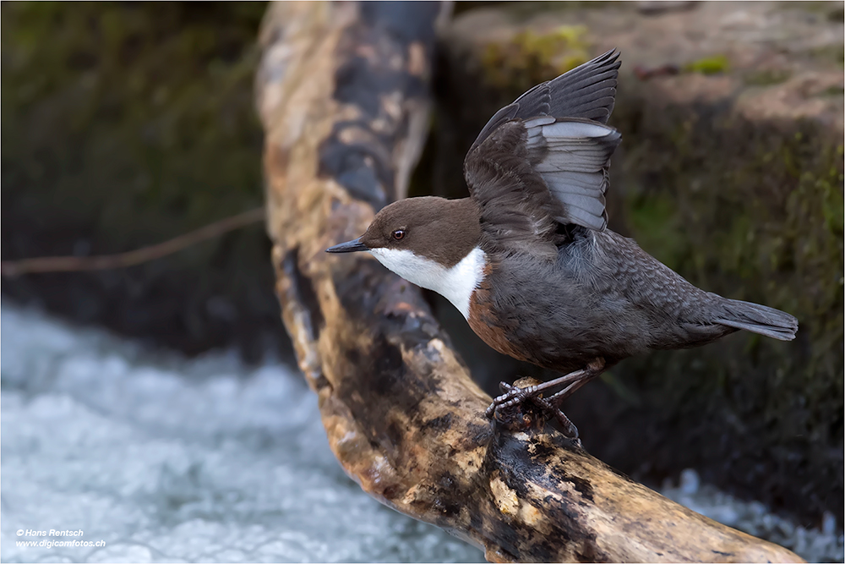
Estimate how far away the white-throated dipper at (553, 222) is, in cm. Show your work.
Endpoints: (325, 252), (617, 59)
Actual size ≈ 12.1 cm
Size in pixels = √((617 − 325)² + (252 − 59)²) = 350 px
Focal length ≈ 14230 px
Depth = focal length × actual size / size in pixels = 14230 × 12.1 / 350 = 492.0 cm
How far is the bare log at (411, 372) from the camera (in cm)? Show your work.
Endpoints: (270, 3), (629, 562)
Actual size ≈ 23.3 cm
Size in pixels = √((629 − 270)² + (562 − 3)²) = 664 px
Depth = focal length × actual size / size in pixels = 14230 × 23.3 / 664 = 499.3 cm
